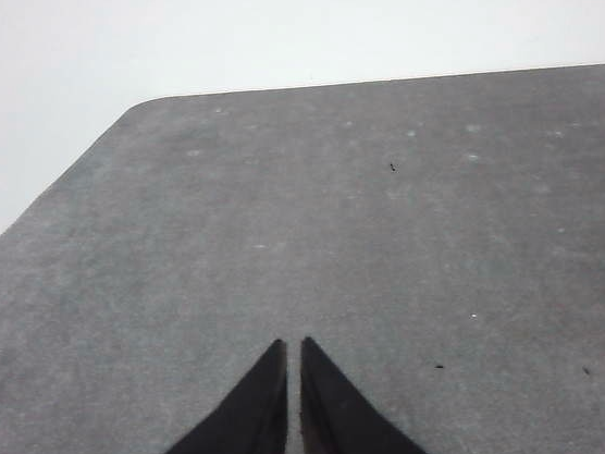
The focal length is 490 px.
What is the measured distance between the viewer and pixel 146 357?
29.0 cm

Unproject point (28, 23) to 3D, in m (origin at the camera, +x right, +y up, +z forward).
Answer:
(-0.373, 0.278, 0.675)

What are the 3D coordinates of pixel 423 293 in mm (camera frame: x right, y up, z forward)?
(78, -43, 317)

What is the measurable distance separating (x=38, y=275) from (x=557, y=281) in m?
0.365

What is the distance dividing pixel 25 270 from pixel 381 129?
1.249ft

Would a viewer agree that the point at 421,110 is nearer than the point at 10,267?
No

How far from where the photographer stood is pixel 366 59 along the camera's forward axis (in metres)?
0.693

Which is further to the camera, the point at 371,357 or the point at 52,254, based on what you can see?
the point at 52,254

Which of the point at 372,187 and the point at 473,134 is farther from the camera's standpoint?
the point at 473,134

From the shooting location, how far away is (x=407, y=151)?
0.501 metres

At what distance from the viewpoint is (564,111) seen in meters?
0.552

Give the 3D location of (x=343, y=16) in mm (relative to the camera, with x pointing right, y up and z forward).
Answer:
(54, 280, 666)

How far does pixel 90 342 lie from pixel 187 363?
6.9 centimetres

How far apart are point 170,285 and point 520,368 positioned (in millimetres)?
227

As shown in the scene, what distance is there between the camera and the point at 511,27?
0.669m

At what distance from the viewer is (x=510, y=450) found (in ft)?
0.729

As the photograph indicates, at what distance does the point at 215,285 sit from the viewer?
34.2cm

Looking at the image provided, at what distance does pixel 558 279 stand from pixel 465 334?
8.3 cm

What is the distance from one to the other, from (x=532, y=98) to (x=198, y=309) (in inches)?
19.06

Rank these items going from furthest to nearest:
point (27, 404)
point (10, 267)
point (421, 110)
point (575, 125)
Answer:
point (421, 110)
point (575, 125)
point (10, 267)
point (27, 404)

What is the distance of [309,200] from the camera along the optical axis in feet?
1.420

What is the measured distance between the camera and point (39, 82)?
0.714 metres

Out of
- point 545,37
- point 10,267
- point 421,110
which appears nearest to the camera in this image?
point 10,267
